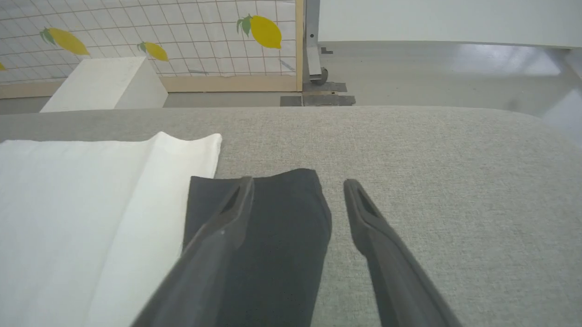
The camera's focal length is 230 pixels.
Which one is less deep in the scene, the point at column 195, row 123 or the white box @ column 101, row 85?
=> the point at column 195, row 123
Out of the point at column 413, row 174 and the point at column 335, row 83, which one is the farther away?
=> the point at column 335, row 83
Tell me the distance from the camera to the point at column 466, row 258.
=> 15.0 centimetres
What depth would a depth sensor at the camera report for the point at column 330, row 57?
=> 84.7 centimetres
